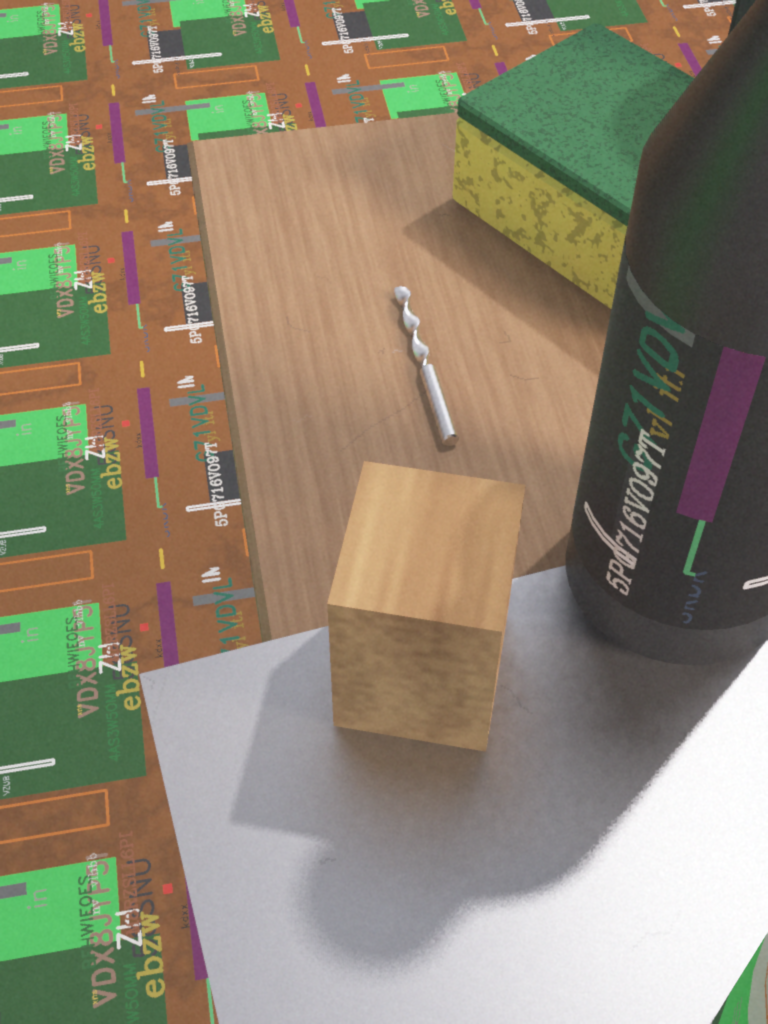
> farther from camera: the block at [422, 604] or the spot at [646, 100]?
The spot at [646, 100]
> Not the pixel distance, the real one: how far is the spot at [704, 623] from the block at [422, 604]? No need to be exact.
7 cm
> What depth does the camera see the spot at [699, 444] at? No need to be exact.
25 cm
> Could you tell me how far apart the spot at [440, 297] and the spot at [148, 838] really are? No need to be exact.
64 cm
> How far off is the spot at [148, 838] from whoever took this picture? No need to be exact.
93 cm
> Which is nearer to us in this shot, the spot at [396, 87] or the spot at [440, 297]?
The spot at [440, 297]
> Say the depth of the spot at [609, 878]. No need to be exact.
28 cm
